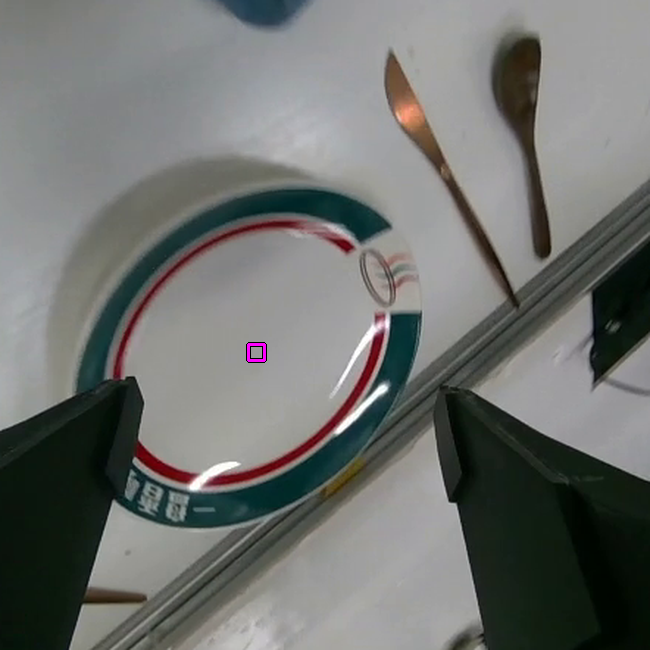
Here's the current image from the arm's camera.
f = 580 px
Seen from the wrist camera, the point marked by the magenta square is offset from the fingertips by 0.9 inches left.
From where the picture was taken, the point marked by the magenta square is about 12.3 inches away.
